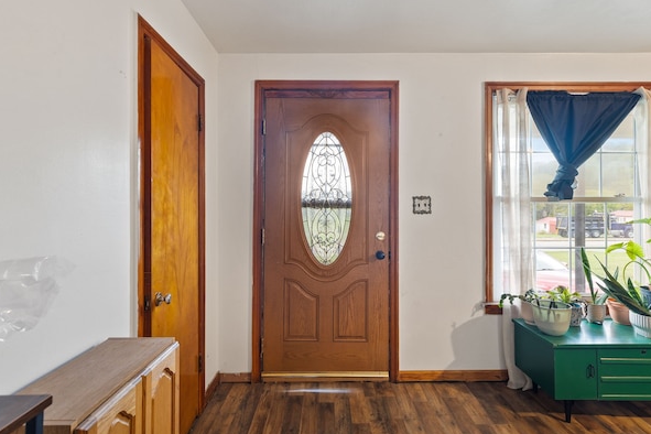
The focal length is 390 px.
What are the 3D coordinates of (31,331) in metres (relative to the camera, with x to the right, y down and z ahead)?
(-0.81, 0.31, 1.10)

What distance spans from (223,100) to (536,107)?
2353mm

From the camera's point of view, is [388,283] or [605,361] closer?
[605,361]

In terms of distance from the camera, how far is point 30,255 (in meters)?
1.10

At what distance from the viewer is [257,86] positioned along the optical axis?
2965mm

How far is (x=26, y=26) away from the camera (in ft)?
3.56

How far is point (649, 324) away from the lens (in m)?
2.40

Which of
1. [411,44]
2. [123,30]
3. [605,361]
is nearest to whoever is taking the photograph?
[123,30]

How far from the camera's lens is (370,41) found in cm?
275

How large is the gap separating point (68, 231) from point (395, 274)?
220 cm

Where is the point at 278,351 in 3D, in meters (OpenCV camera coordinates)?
(-0.36, 1.02, 2.98)

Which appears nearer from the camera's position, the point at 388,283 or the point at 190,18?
the point at 190,18

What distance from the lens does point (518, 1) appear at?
221 centimetres

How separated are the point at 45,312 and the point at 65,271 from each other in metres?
0.17

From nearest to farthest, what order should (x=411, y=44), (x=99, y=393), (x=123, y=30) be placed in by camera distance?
(x=99, y=393)
(x=123, y=30)
(x=411, y=44)

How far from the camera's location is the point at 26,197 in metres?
1.09

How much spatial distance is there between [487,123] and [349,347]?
1.98 metres

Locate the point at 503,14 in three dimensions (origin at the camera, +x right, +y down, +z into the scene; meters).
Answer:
(1.08, -1.22, 2.36)

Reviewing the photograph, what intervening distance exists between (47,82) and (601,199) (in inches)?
136

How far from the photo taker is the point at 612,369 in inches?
92.3

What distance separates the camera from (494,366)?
9.75 ft

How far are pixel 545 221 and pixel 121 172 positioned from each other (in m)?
2.88
